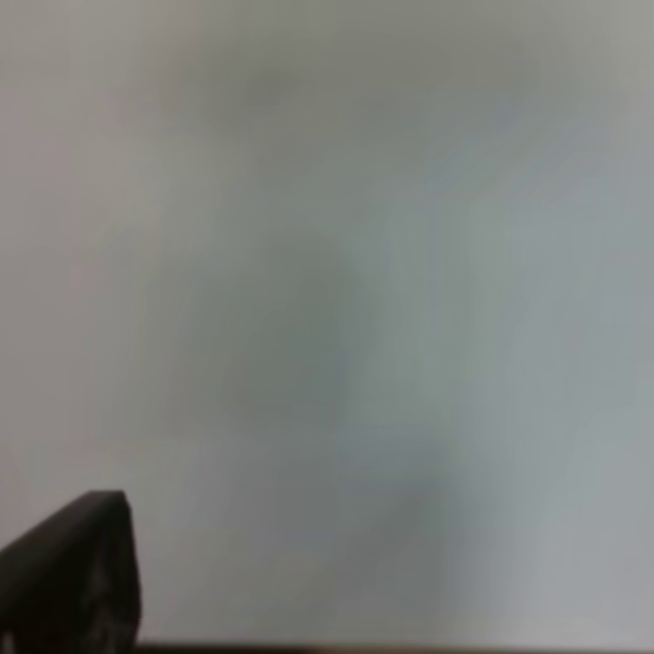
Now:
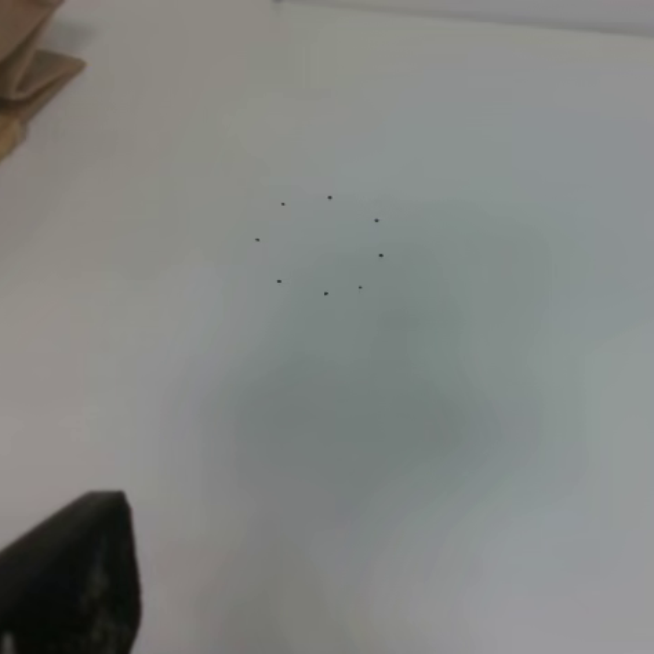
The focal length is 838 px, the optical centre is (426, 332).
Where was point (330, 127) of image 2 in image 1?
out of view
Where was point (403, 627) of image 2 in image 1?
[407, 407]
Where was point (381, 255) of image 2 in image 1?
out of view
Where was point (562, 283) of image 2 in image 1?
out of view
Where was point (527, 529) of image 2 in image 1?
[551, 288]
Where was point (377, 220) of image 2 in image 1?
out of view
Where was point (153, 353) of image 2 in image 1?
[80, 70]
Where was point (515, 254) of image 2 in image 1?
out of view
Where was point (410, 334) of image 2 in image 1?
[407, 32]
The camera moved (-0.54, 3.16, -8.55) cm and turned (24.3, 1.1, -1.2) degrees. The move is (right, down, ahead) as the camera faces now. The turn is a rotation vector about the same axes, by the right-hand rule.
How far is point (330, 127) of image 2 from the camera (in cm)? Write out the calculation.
Same point in image 1: out of view, so can't triangulate
Estimated depth: about 59.9 cm
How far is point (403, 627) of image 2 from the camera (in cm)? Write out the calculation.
Same point in image 1: (407, 407)
Lens distortion: small
Corrected for the turn = (407, 407) rotated by (-24.3, -1.1, 1.2) degrees = (381, 804)
Parallax in y = 804 - 627 = 177 px
Pixels from centre = 804 - 332 = 472 px
Depth = (focal length * move down - pixels from centre * move ahead) / parallax = (838 * 3.16 - 472 * (-8.55)) / 177 = (2648.08 - (-4035.6)) / 177 = 6683.68 / 177 = 37.8 cm
